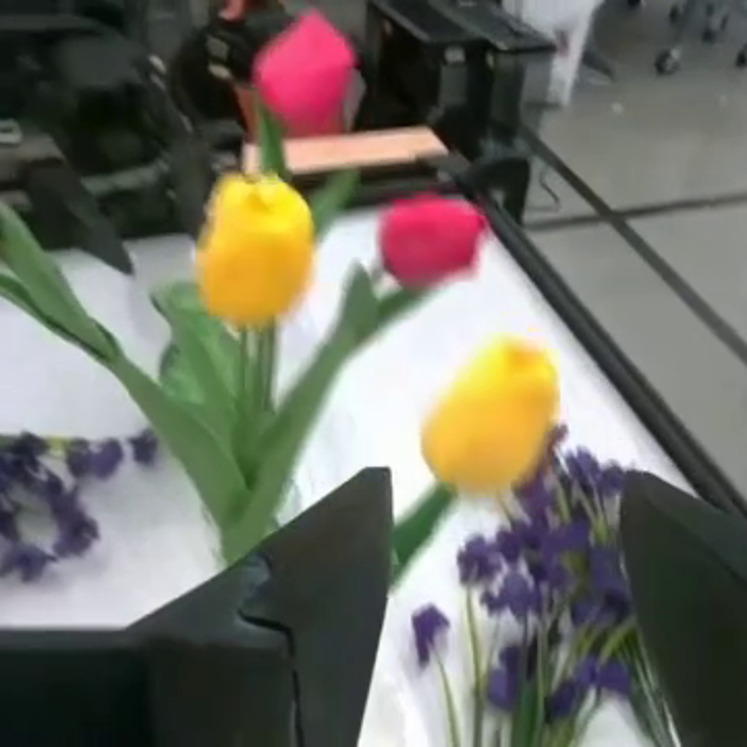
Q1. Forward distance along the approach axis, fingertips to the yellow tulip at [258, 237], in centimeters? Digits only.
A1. 10.0

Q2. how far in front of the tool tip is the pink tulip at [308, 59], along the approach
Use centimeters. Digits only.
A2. 22.6

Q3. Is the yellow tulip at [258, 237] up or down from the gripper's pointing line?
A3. up

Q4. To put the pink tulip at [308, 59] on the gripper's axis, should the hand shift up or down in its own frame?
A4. up

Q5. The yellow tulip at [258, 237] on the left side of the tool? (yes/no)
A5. yes

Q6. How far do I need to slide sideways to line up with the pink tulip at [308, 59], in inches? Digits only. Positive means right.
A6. -2.8

